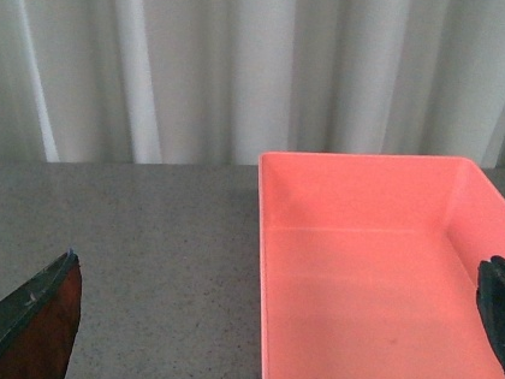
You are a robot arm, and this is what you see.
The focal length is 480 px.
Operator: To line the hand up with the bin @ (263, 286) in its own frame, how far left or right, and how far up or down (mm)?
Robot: right: 16 millimeters and down: 198 millimeters
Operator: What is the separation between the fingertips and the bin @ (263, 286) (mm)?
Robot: 278 millimeters
